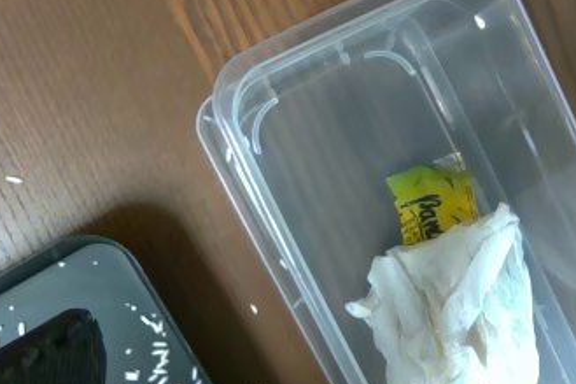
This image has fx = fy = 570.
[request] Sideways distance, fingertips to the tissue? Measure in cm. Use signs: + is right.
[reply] 5.6
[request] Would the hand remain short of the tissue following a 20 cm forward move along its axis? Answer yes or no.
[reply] No
